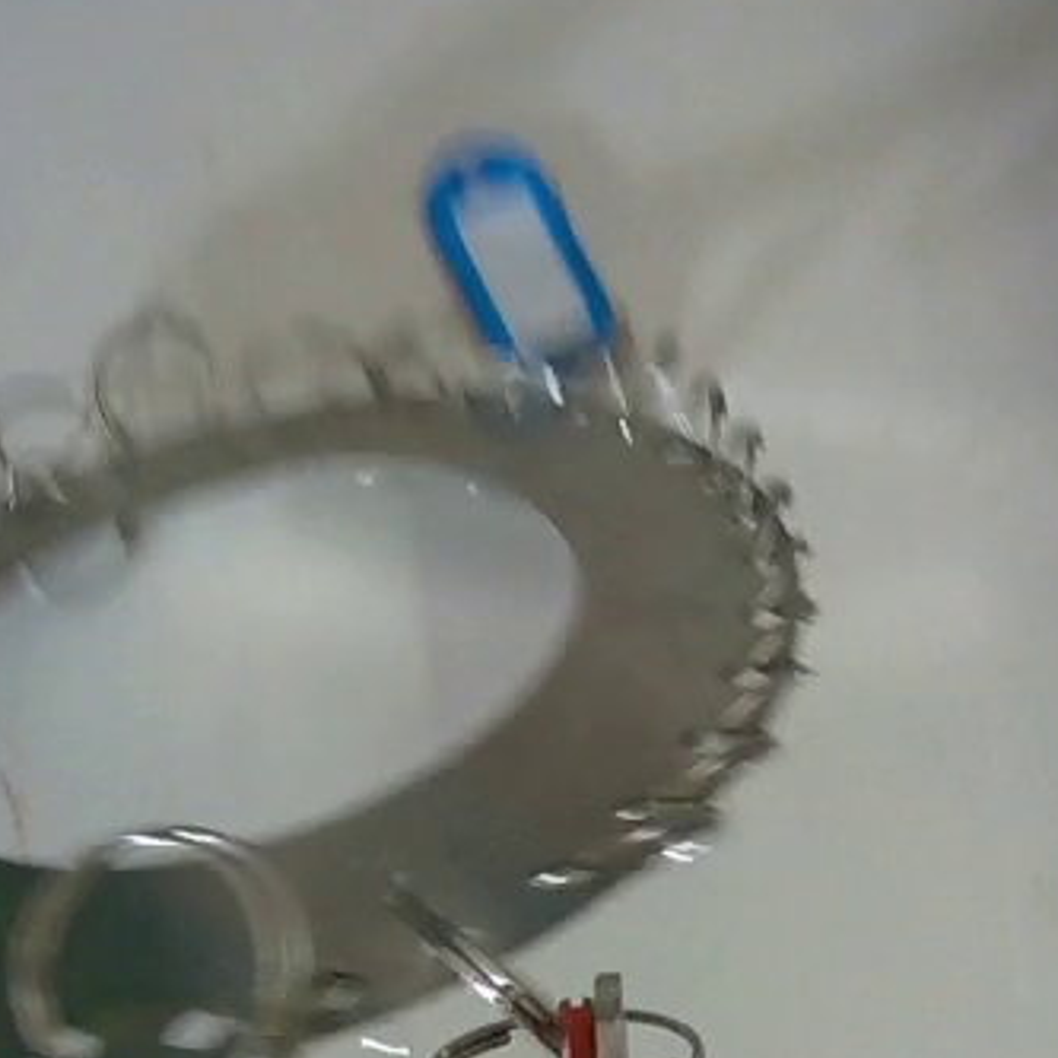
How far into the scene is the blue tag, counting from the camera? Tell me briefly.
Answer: Estimated at 21.9cm.
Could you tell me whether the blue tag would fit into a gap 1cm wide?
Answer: No.
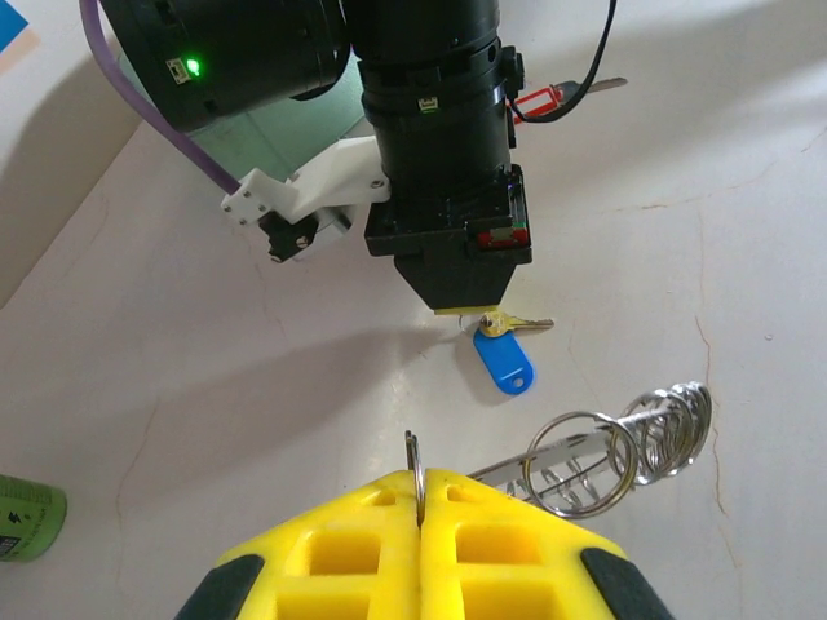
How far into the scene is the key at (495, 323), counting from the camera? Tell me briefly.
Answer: Estimated at 28.8cm.
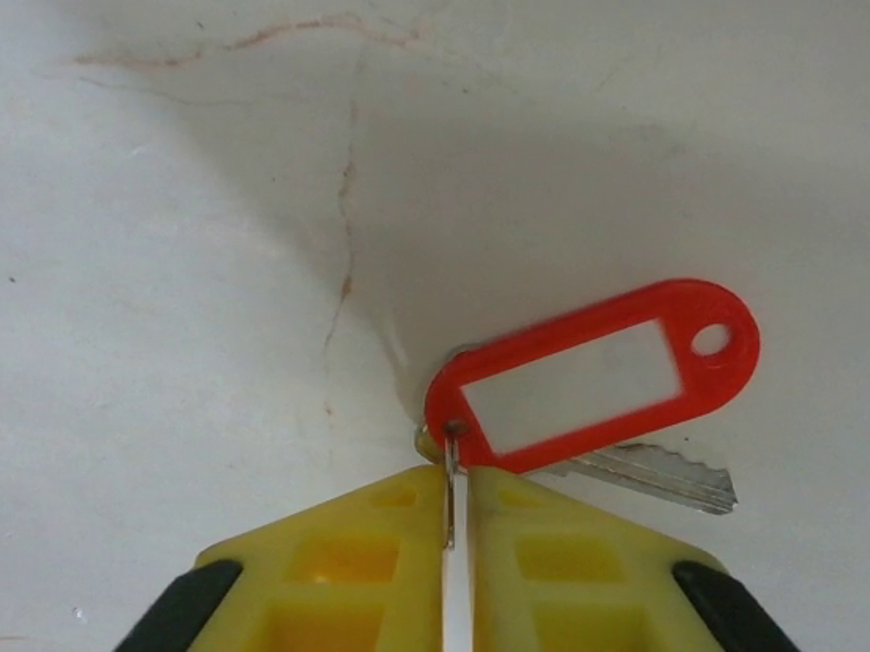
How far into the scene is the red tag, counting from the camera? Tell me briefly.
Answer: Estimated at 9.1cm.
